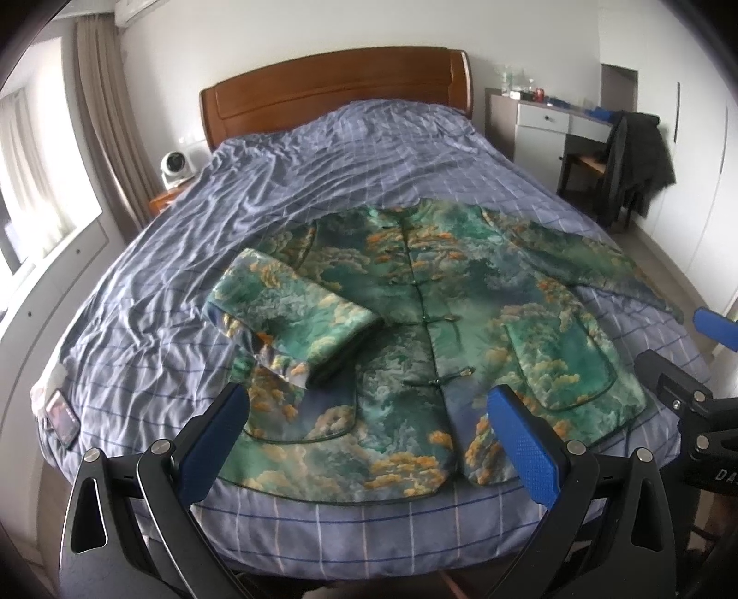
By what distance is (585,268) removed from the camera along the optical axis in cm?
40.2

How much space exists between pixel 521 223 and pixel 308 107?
156.1 centimetres

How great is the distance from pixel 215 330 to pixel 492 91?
219.7cm

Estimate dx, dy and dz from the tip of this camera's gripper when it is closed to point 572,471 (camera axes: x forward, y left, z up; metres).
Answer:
(-0.079, -0.055, -0.009)

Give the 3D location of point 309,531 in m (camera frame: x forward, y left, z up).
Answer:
(0.225, 0.058, -0.232)

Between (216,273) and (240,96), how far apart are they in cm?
159.6

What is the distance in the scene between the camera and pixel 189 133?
1.51m

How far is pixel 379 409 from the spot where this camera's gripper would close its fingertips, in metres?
0.17

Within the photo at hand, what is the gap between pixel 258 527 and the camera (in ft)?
0.74

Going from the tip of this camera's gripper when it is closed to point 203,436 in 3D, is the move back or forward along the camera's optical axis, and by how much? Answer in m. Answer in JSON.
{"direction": "back", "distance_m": 0.058}

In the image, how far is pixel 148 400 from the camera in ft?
1.09

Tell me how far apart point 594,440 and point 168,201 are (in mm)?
2190

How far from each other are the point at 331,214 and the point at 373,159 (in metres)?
0.57

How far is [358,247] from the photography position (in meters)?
0.53

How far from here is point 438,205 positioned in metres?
0.59

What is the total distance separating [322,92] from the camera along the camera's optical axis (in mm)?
1388

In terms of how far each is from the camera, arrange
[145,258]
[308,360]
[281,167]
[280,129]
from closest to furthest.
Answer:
1. [308,360]
2. [145,258]
3. [281,167]
4. [280,129]

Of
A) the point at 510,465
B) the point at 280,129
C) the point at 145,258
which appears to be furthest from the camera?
the point at 280,129

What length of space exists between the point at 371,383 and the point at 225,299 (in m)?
0.25

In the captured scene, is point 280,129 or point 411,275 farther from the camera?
point 280,129

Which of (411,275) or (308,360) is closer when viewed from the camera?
(308,360)

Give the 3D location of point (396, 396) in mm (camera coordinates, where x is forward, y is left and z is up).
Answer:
(289, -32, -93)

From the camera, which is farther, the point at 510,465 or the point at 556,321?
the point at 556,321

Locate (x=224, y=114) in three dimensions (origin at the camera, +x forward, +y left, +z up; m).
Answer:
(1.391, 0.928, 1.265)

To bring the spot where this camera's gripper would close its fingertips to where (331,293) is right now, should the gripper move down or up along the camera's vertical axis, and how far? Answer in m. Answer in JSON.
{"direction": "up", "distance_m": 0.054}

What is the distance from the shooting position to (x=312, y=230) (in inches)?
21.99

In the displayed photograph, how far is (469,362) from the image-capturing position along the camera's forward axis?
30.4 cm
